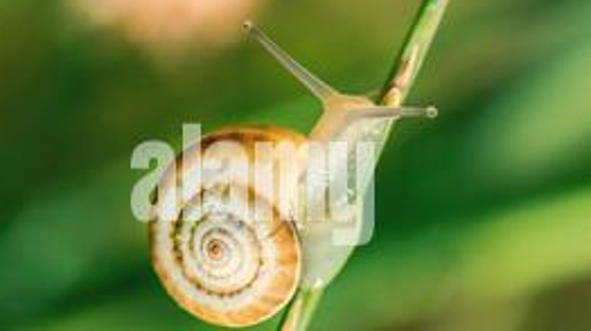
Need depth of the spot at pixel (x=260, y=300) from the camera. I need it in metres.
0.171 m
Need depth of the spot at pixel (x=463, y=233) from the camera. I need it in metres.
0.225 m
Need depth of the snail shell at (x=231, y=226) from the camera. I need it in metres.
0.175 m
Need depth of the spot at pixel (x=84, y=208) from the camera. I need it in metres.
0.243 m
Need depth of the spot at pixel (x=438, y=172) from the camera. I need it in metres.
0.234 m
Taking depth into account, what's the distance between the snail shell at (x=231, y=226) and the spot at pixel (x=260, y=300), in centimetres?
0.7 cm
